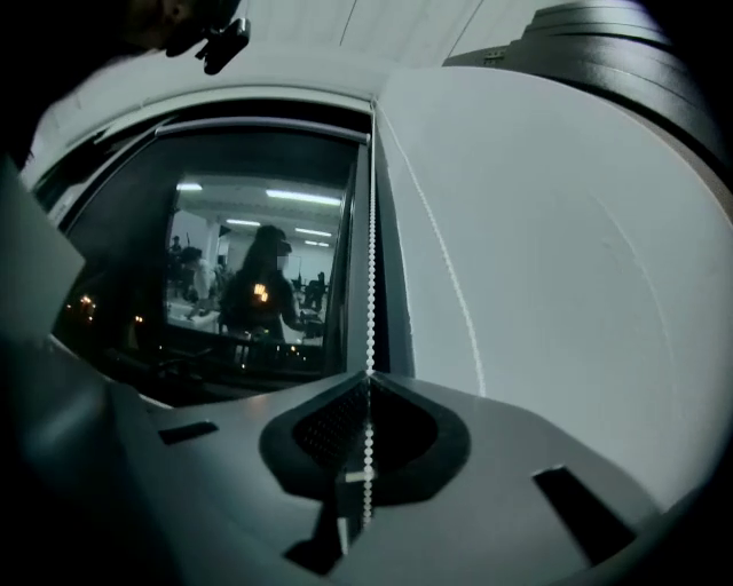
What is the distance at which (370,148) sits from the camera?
1.434ft

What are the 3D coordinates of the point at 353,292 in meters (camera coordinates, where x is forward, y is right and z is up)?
(0.221, -0.019, -0.002)

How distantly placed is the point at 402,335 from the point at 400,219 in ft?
0.59

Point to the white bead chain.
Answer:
(371,275)

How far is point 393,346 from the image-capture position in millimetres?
178

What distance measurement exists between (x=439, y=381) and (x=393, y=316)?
0.273ft

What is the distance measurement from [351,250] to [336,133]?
50.0 centimetres

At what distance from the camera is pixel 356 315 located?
8.17 inches

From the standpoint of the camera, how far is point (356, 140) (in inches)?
17.92

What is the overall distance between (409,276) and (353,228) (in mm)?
128

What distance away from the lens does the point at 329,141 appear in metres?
0.47

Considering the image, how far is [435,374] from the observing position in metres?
0.14

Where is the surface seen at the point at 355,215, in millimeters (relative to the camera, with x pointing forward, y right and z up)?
(285, -22, 131)

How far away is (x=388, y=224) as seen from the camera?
0.26 metres

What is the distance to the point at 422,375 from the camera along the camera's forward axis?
6.19 inches
